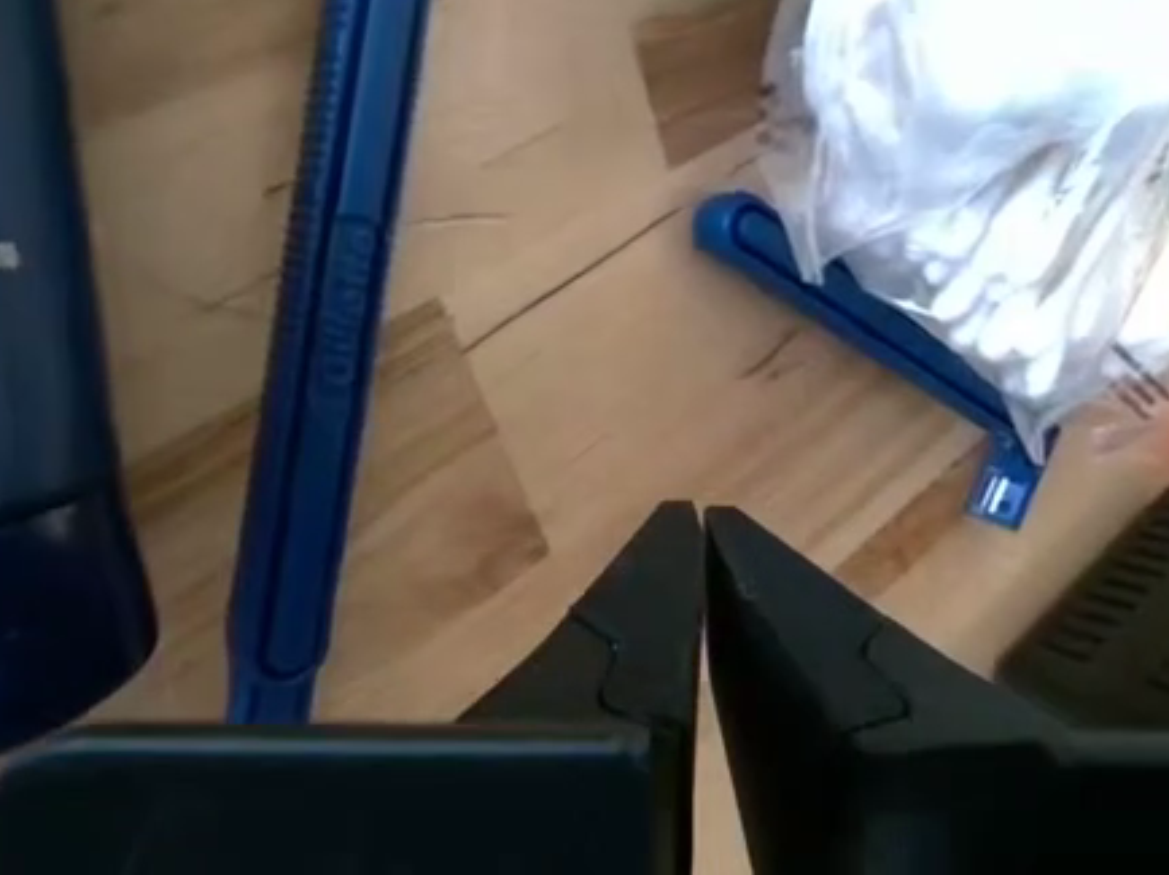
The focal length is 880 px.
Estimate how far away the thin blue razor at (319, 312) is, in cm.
9.5
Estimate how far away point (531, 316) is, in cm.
12.9
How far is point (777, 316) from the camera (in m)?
0.16
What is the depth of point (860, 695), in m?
0.06
